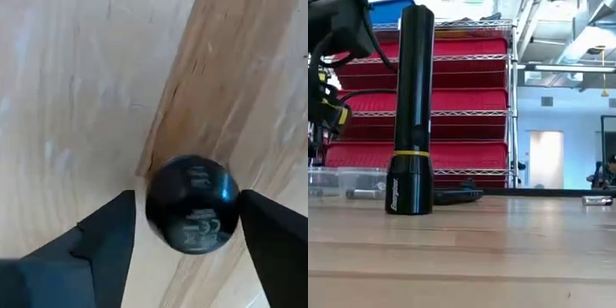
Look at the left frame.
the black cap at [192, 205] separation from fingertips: 1.8 centimeters
